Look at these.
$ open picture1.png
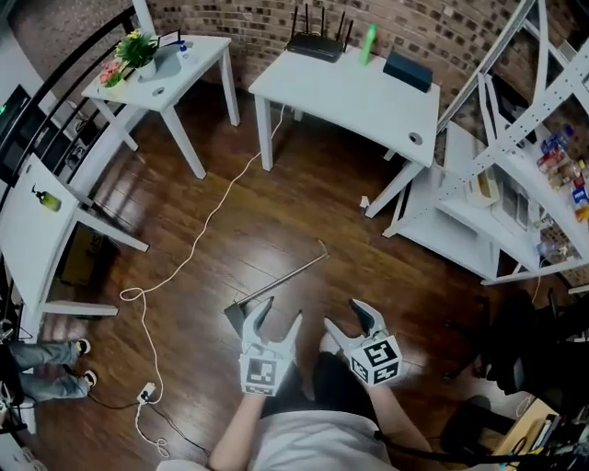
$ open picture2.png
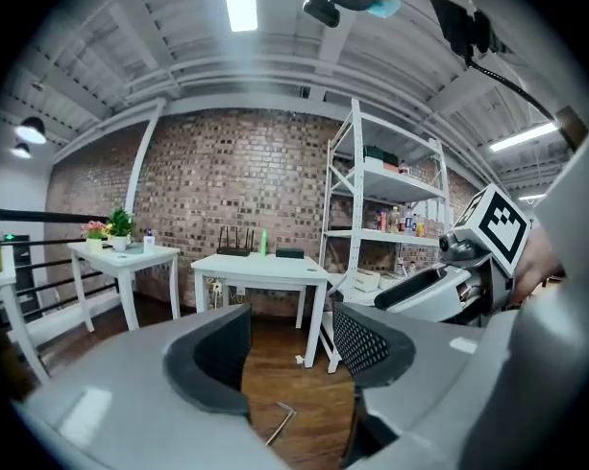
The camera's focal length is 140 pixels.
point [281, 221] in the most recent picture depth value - 1.37 m.
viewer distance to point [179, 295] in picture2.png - 1.25 m.
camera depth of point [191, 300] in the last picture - 1.27 m.
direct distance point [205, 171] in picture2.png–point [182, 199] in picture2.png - 0.38 m.
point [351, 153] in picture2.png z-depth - 1.36 m.
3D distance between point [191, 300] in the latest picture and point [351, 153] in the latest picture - 2.30 m.
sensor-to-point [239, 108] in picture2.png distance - 1.28 m.
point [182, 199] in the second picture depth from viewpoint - 1.24 m.
